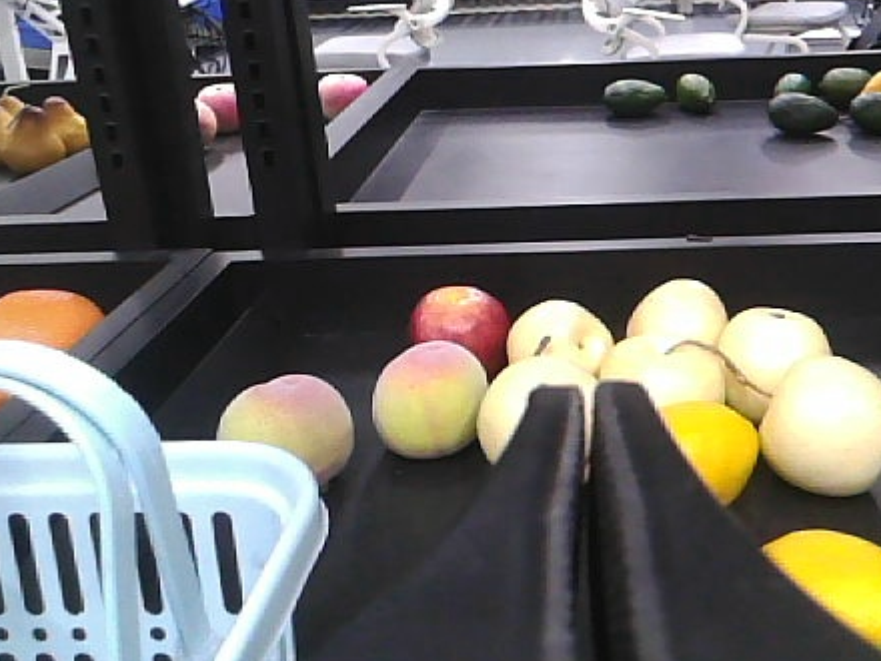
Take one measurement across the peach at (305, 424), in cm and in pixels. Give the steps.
True size ≈ 7.7 cm
Endpoints: (237, 395), (353, 445)
Size in pixels = √((353 - 237)² + (445 - 395)²) = 126 px
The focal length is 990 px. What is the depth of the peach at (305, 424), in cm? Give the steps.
Depth = focal length × true size / size in pixels = 990 × 7.7 / 126 = 60.5 cm
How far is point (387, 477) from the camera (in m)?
0.637
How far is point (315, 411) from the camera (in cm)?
60.7
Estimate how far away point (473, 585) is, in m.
0.075
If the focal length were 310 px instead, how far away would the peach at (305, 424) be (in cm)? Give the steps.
Depth = focal length × true size / size in pixels = 310 × 7.7 / 126 = 18.9 cm
